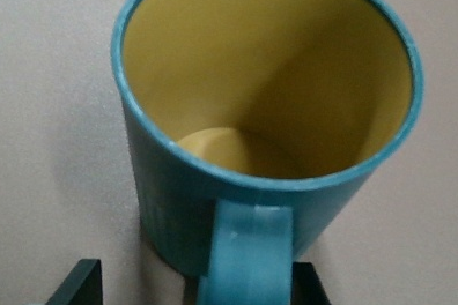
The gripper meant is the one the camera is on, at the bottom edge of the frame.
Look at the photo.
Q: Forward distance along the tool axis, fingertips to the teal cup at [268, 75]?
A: 0.021 metres forward.
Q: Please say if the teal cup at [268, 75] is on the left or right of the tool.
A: I'd say right.
